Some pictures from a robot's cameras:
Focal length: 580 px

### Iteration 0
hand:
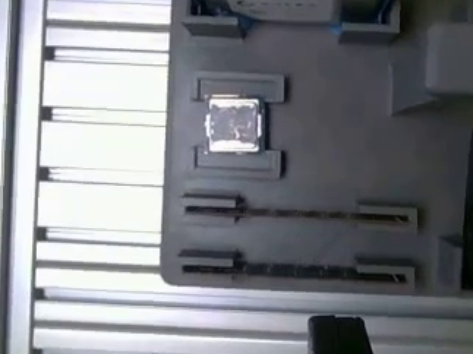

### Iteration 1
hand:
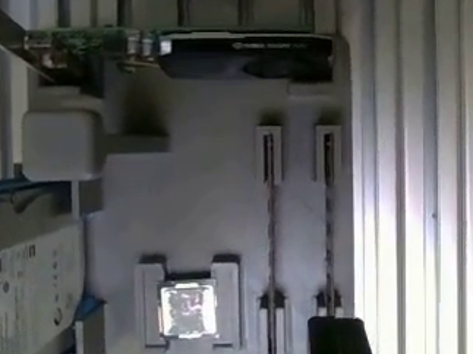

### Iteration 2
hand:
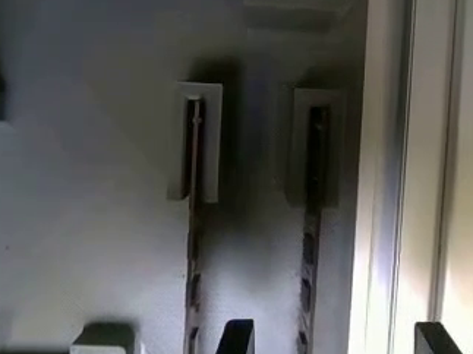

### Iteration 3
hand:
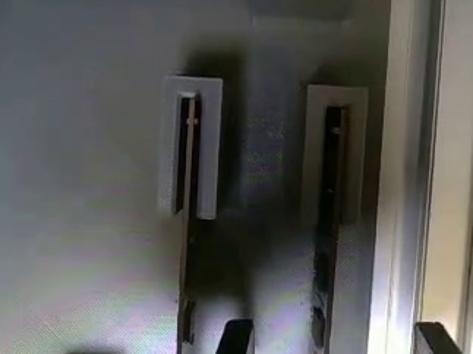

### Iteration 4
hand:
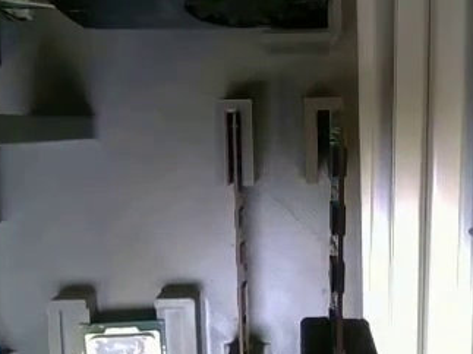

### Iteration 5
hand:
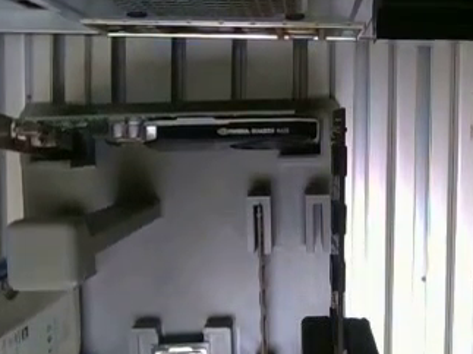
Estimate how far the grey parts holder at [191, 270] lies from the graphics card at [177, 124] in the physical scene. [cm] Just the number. 11.8
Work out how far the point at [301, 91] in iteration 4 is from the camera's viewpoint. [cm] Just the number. 24.7
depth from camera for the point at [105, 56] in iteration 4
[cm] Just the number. 25.5
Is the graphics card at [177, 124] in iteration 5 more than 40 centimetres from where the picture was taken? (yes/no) No.
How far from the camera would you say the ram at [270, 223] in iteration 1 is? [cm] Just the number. 36.5
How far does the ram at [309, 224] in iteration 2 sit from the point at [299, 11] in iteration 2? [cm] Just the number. 6.9
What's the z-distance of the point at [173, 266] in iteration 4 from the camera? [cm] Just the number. 26.3
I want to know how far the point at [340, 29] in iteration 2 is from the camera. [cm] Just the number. 18.6
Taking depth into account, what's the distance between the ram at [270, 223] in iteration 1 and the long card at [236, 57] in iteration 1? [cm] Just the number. 11.4
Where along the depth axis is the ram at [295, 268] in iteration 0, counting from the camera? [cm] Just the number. 37.0
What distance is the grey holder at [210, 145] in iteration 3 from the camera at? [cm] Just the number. 15.0
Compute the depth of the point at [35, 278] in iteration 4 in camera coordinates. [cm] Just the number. 27.0
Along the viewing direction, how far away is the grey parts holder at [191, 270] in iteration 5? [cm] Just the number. 37.8
